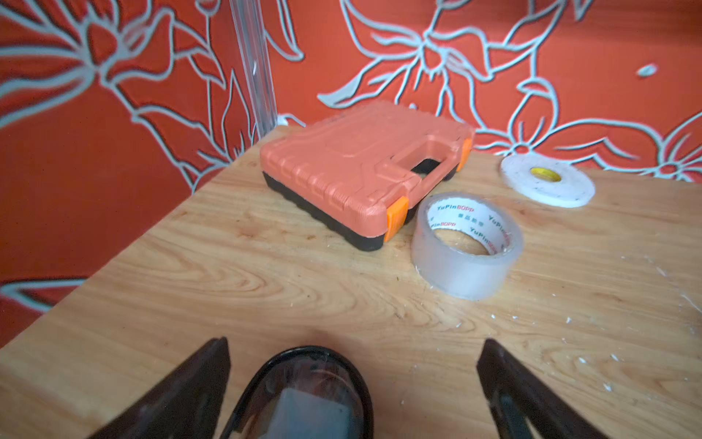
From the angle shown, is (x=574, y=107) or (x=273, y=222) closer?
(x=273, y=222)

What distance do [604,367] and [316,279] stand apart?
231 mm

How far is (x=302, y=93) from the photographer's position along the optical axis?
0.466 metres

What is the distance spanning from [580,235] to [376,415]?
11.73 inches

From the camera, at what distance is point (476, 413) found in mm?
158

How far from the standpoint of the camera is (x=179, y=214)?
29.3 cm

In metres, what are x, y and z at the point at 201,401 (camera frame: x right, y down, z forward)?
(-0.049, 0.056, 0.078)

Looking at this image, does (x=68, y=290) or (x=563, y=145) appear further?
(x=563, y=145)

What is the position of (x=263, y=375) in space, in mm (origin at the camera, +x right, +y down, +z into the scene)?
(-53, 88, 141)

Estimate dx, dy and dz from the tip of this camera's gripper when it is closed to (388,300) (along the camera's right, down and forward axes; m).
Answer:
(0.029, 0.022, 0.122)

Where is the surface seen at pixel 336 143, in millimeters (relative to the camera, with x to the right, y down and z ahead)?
(-23, -81, 308)

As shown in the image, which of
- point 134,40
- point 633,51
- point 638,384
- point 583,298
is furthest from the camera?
point 633,51

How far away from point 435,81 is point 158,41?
385 mm

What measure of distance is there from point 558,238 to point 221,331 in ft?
1.169

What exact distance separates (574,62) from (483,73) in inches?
4.75

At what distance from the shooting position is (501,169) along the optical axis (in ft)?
1.244

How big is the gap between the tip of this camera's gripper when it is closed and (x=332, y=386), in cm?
6.3

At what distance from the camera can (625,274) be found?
248 mm

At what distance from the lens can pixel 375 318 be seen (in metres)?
0.205

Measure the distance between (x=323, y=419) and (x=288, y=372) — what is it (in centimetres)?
3.1

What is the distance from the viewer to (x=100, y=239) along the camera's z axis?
0.266 meters

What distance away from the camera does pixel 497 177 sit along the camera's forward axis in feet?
1.237

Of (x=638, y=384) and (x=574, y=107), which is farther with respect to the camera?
(x=574, y=107)

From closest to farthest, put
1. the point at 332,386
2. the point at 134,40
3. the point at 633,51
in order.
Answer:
the point at 332,386, the point at 134,40, the point at 633,51

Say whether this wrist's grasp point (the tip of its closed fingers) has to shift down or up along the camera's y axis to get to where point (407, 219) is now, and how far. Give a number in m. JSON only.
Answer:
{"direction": "up", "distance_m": 0.043}

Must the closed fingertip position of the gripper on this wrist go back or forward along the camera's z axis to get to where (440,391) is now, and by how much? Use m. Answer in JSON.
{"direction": "forward", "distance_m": 0.072}

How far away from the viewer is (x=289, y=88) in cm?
46.7
